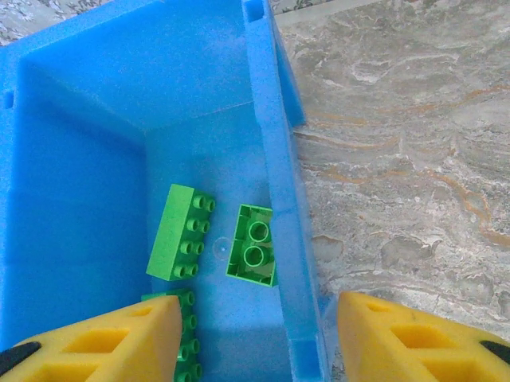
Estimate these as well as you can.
Q1. How long do you think the green brick located at <178, 247> is? In cm, please.
A1. 6.3

Q2. Tell me how far into the scene the green brick located at <178, 247> sits, measured from the camera. In cm, please.
A2. 20.7

